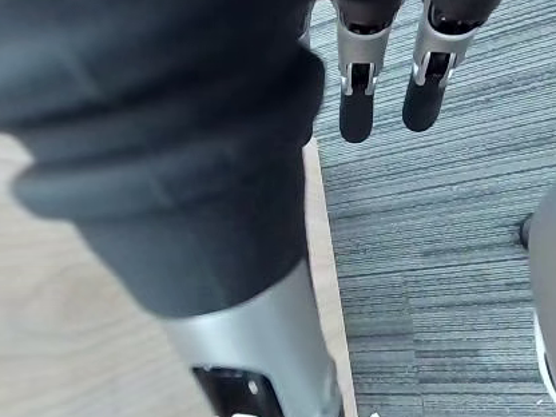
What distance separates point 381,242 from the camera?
609 mm

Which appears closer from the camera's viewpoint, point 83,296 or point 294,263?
point 294,263

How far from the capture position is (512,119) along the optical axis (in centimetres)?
54.4

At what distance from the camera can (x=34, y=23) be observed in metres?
0.05

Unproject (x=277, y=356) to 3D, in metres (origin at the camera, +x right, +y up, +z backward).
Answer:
(0.000, -0.023, -0.062)

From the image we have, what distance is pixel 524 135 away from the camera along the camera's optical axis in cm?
53.6

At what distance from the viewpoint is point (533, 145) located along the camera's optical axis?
530mm

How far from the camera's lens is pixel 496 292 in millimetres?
535

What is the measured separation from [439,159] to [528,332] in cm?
26.6

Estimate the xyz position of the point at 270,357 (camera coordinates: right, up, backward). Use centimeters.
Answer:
(-0.1, -2.3, -6.2)

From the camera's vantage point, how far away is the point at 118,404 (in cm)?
23.0

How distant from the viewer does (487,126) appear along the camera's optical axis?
1.829 ft

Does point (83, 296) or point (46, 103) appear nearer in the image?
point (46, 103)

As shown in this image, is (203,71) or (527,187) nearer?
(203,71)

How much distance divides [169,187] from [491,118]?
23.76 inches

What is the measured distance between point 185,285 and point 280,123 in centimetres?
2.8

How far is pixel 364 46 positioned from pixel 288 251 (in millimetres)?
106

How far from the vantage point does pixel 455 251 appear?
22.13 inches

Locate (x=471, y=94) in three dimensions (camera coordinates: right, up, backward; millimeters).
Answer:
(276, 163, -570)

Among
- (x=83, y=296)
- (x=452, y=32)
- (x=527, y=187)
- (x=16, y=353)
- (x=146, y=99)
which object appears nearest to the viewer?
(x=146, y=99)

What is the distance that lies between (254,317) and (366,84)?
132 mm

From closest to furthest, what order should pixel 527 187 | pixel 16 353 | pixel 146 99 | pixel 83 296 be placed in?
pixel 146 99, pixel 16 353, pixel 83 296, pixel 527 187

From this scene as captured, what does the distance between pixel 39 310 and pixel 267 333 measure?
195 mm
